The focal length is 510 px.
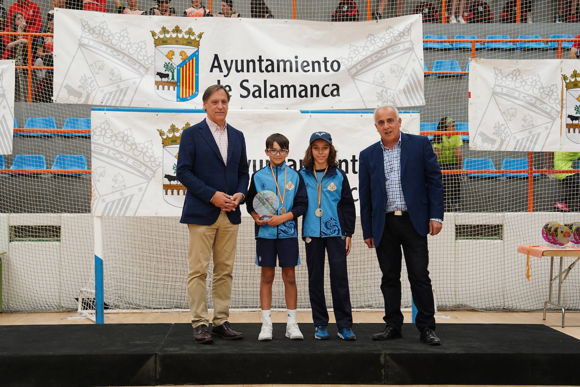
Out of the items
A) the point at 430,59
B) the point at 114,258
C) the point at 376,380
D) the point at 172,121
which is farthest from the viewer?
the point at 430,59

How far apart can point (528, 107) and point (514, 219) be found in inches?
51.7

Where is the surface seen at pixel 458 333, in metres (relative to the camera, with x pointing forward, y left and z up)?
(3.63, -1.21, -1.01)

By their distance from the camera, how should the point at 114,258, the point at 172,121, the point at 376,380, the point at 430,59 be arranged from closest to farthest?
1. the point at 376,380
2. the point at 172,121
3. the point at 114,258
4. the point at 430,59

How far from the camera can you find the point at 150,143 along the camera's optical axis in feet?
15.3

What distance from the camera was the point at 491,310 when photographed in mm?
5684

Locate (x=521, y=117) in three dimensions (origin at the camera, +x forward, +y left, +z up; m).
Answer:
(5.14, -2.34, 0.77)

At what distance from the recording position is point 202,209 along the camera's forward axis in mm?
3406

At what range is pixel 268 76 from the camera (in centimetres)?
479

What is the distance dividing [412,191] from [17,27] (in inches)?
225

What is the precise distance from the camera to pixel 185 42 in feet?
15.5

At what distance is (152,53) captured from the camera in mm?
4680

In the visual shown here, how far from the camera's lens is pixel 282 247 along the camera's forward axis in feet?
11.3

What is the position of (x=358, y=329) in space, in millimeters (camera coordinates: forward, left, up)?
(3811, -513, -1020)

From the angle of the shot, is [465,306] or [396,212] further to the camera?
[465,306]

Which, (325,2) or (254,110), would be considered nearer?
(254,110)

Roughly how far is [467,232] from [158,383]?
13.0 feet

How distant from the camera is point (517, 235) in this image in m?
5.73

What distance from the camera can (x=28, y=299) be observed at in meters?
5.52

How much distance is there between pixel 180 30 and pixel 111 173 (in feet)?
4.83

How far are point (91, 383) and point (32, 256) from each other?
301 cm

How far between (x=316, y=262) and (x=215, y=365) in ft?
3.13

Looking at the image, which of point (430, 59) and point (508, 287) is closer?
point (508, 287)
